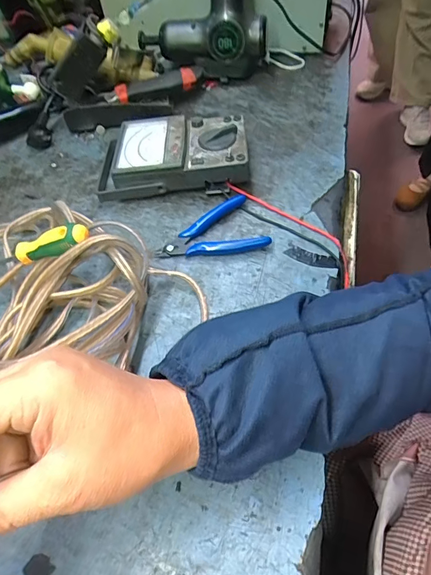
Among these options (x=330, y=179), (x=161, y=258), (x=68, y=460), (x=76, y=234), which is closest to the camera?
(x=68, y=460)

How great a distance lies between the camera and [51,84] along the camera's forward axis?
1.951 feet

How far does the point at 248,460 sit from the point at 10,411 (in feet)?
0.440

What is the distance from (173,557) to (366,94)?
2791 mm

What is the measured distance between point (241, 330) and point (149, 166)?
0.291 m

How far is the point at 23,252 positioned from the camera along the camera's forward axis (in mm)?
409

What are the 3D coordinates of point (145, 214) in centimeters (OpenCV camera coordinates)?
(-8.6, -8.8, 50.4)

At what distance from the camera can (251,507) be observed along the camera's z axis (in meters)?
0.302

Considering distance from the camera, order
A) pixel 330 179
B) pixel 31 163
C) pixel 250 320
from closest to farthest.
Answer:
1. pixel 250 320
2. pixel 330 179
3. pixel 31 163

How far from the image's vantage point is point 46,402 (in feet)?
0.665

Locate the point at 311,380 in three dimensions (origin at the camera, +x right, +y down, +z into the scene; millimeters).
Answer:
(60, 58, 259)

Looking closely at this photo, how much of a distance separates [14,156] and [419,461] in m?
0.683

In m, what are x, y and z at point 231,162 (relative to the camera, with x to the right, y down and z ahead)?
(0.019, -0.147, 0.489)

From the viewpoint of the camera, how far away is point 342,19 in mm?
868

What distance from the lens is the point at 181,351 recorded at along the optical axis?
27.5 cm

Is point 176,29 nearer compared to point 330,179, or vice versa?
point 330,179

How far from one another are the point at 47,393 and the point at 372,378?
205mm

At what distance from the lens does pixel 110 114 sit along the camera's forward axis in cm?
63.4

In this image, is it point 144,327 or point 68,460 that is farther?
point 144,327

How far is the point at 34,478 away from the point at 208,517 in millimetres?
148

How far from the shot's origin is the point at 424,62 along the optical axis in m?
2.279

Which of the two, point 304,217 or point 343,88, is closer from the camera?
point 304,217

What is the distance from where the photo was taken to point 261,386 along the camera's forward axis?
0.249 m
